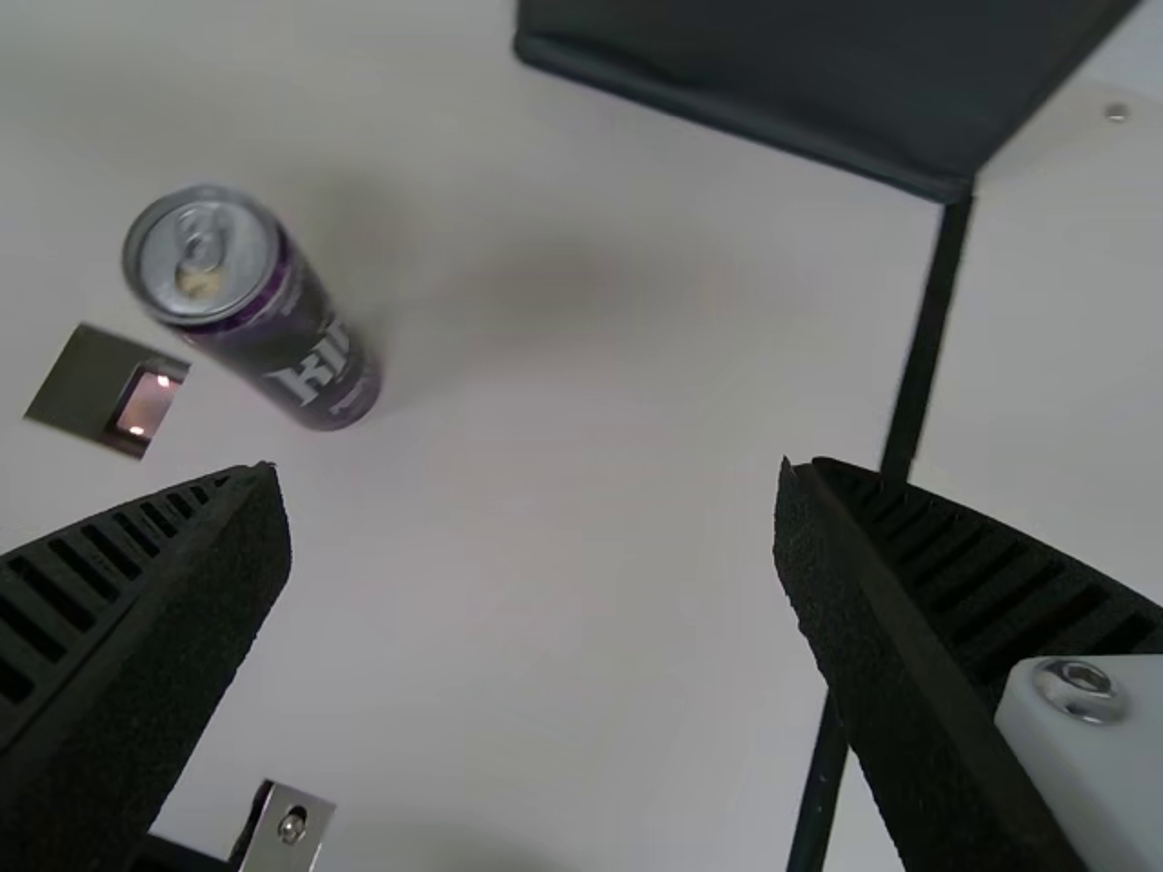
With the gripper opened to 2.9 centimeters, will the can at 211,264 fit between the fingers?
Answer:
No.
